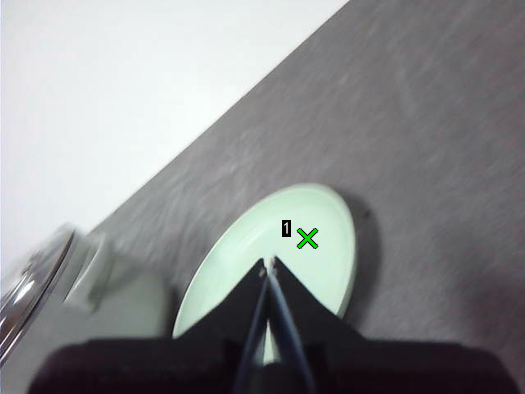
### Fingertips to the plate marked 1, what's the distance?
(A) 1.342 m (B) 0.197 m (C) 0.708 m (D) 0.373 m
(B) 0.197 m

